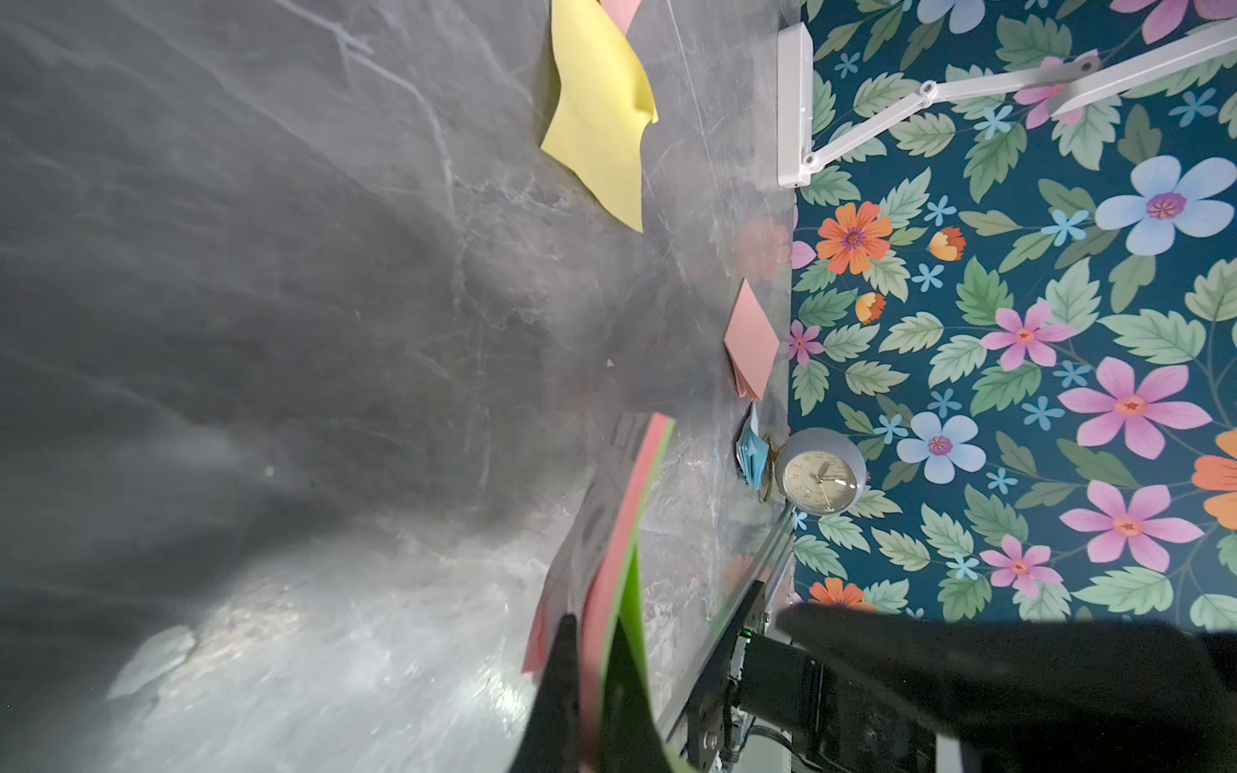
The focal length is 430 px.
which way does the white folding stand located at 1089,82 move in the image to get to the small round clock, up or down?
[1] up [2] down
2
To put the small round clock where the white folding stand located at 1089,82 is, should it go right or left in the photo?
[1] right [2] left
1
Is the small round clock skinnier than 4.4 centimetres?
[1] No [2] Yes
1
